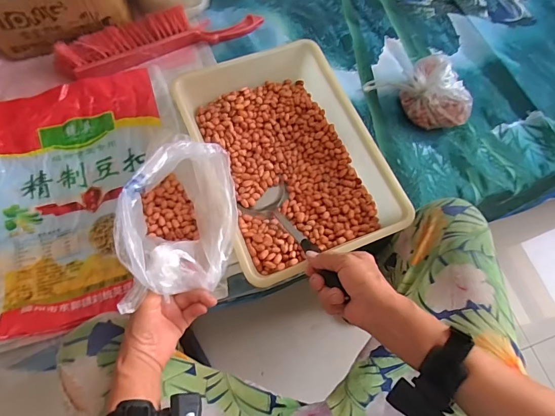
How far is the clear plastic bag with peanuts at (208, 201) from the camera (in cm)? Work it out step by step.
Opposite edges: (176, 140), (176, 294)
True span parallel to the image plane ≈ 21.2 cm
Apparent span = 294 - 140 = 154 px
Focal length ≈ 370 px
Depth = focal length × true span / apparent span = 370 × 21.2 / 154 = 50.9 cm
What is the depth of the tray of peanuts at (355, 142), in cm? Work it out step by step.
Opposite edges: (255, 52), (341, 251)
True span parallel to the image plane ≈ 36.5 cm
Apparent span = √((341 - 255)² + (251 - 52)²) = 217 px
Depth = focal length × true span / apparent span = 370 × 36.5 / 217 = 62.2 cm
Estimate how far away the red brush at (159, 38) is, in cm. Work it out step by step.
Opposite edges: (60, 72), (259, 16)
True span parallel to the image plane ≈ 40.5 cm
Apparent span = √((259 - 60)² + (72 - 16)²) = 207 px
Depth = focal length × true span / apparent span = 370 × 40.5 / 207 = 72.4 cm
